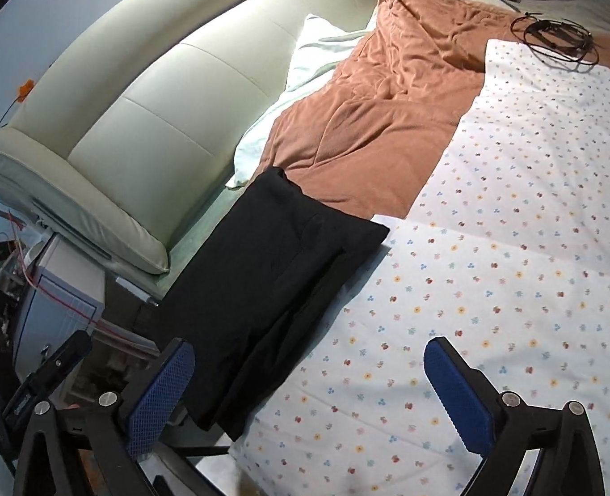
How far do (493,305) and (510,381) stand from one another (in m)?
0.070

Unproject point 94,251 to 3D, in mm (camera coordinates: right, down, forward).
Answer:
(-545, 1, 562)

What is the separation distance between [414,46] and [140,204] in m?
0.772

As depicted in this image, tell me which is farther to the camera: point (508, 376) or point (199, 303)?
point (199, 303)

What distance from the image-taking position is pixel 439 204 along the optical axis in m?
0.296

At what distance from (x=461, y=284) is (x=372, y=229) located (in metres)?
0.123

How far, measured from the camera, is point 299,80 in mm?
664

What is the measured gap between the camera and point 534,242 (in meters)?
0.204

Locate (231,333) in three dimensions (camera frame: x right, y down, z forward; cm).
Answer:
(-8.2, 9.4, 28.9)

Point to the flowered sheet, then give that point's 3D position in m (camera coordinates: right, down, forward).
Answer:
[506, 245], at (0.199, -0.005, 0.220)

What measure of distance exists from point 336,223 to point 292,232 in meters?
0.053

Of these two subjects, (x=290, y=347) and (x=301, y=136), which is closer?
(x=290, y=347)

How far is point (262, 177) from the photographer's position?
1.460ft

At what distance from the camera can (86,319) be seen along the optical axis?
46.1 cm

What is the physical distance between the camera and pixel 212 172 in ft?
2.283

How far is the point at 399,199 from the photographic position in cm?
33.9

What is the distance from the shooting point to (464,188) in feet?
0.944

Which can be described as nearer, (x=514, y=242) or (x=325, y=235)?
(x=514, y=242)
